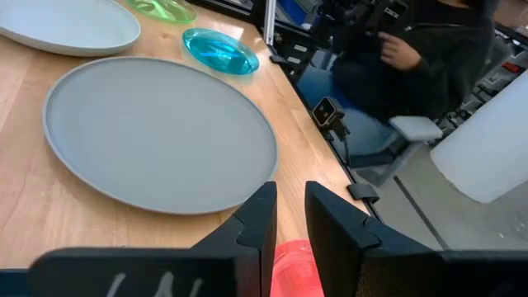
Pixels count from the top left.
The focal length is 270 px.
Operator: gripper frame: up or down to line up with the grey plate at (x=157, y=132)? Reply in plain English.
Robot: For pointing at the grey plate at (x=157, y=132), the required vertical shift in the gripper's own frame is down.
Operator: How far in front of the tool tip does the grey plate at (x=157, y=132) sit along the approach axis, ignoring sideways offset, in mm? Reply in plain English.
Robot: Along where the gripper points, the separation between its tips and the grey plate at (x=157, y=132) is 206 mm.
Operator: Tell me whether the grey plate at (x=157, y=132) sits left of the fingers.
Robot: Yes
